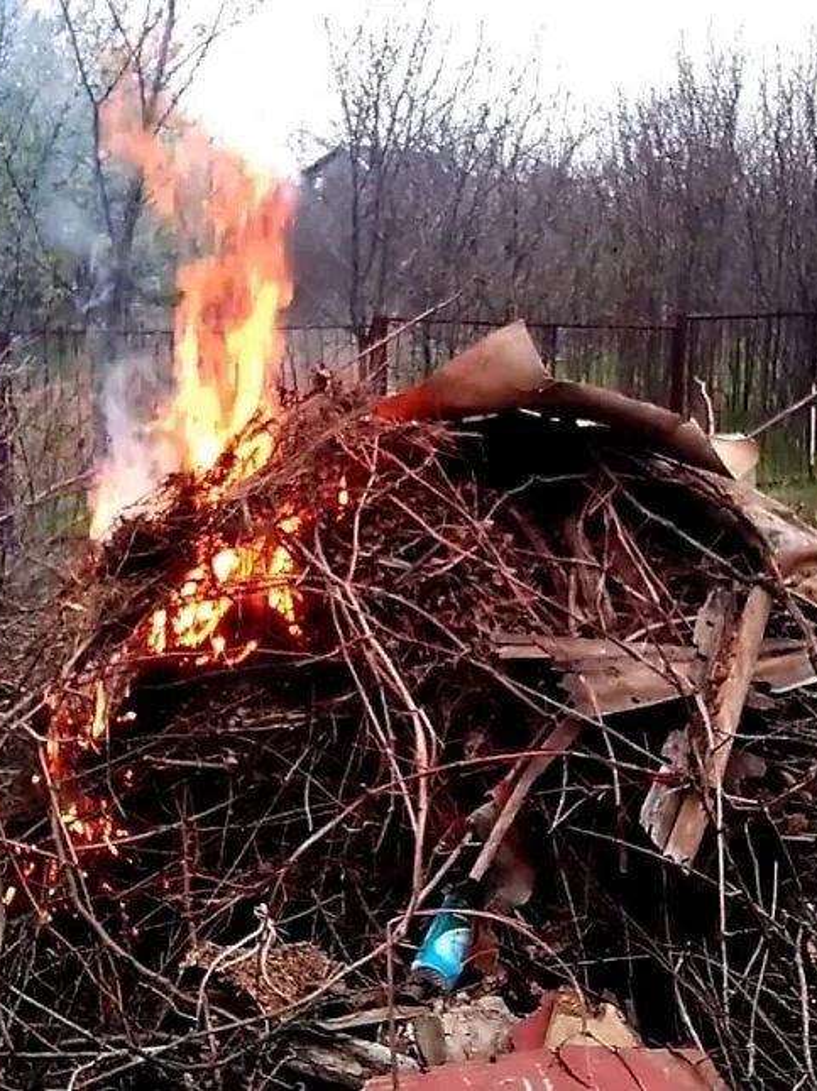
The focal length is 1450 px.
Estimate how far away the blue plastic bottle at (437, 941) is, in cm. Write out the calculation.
Opposite edges: (461, 887), (417, 982)
Physical size ≈ 25.4 cm
Apparent size = √((461 - 417)² + (982 - 887)²) = 105 px
Depth = focal length × physical size / apparent size = 1450 × 25.4 / 105 = 350.8 cm
